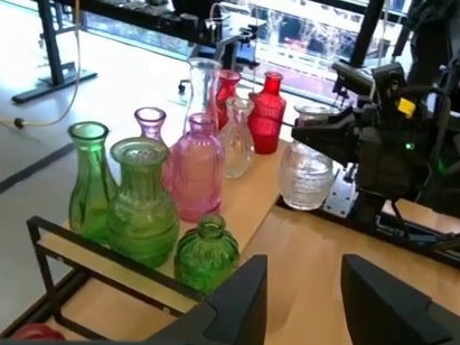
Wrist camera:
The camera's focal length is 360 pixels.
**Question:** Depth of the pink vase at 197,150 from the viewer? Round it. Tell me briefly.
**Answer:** Roughly 16 inches from the viewpoint.

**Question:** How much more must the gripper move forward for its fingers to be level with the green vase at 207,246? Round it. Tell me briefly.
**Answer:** Around 8 inches forward.

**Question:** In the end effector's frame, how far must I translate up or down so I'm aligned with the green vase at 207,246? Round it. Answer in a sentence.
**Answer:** Shift 4 inches down.

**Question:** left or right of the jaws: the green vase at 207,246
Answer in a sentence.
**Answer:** It's left for the green vase at 207,246.

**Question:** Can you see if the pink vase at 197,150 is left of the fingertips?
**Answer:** yes

